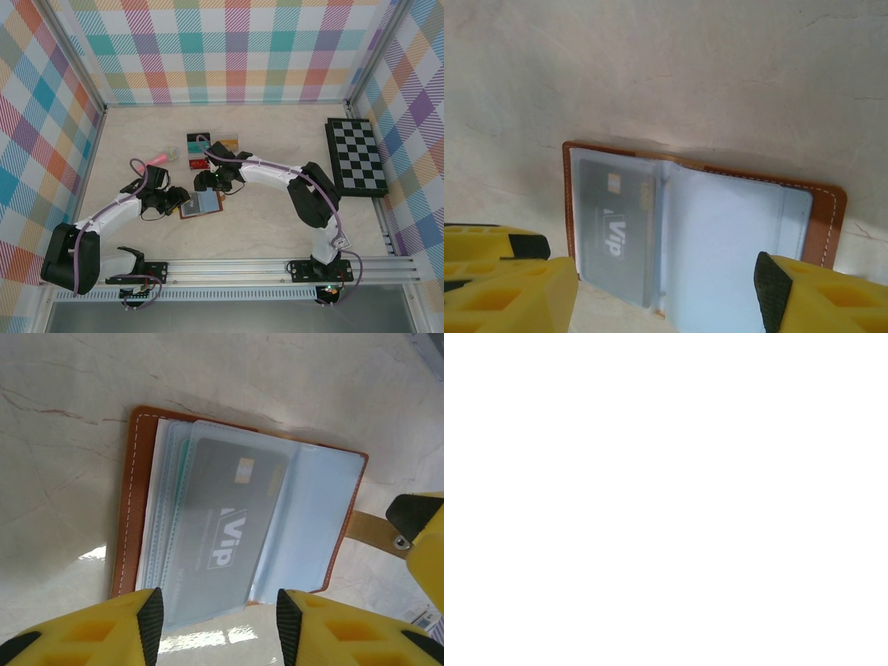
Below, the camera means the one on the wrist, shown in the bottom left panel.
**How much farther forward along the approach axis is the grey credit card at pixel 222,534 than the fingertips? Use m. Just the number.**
0.037

